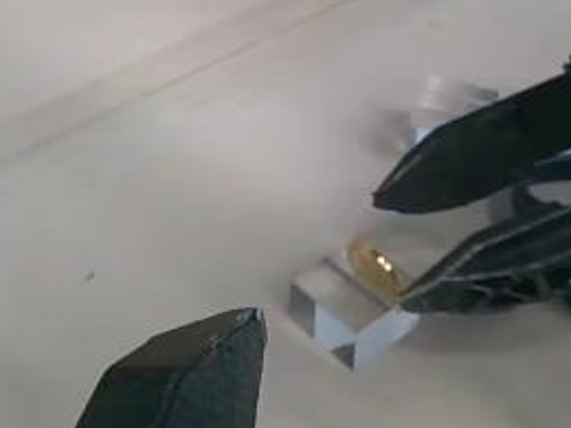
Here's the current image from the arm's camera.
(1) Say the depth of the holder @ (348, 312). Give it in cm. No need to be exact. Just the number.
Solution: 26
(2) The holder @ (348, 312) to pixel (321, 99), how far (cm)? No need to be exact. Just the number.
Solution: 12
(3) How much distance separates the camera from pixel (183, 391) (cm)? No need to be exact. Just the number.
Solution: 8
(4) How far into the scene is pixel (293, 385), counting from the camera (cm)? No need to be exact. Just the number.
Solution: 25
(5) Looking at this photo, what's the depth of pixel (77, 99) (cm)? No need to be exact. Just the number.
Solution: 36
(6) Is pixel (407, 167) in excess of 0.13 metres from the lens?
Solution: yep
